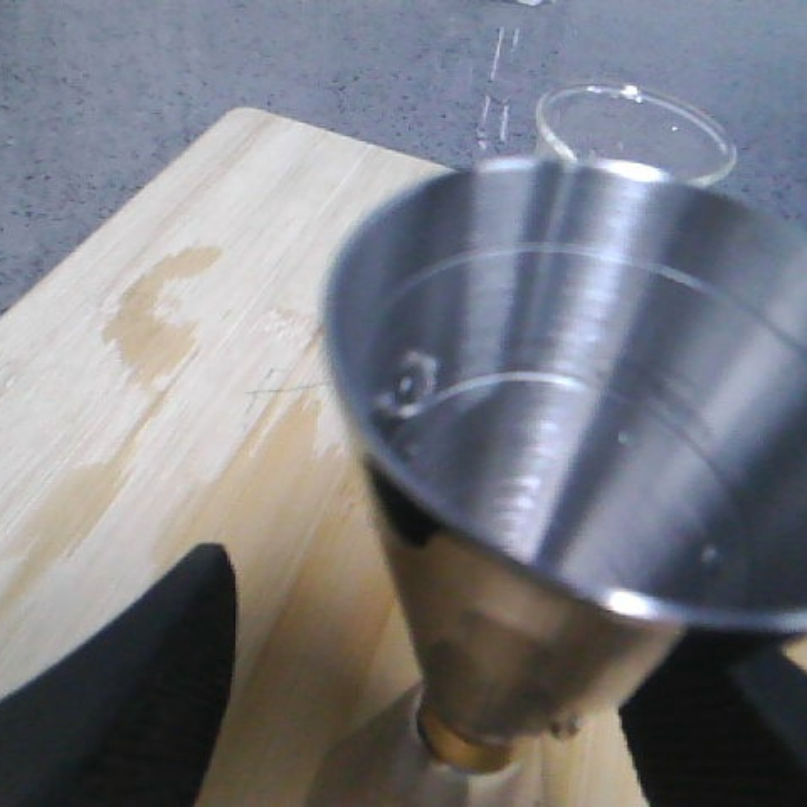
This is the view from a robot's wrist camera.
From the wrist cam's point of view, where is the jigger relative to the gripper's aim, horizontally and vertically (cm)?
2.2 cm right, 3.6 cm up
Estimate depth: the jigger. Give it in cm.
8.8 cm
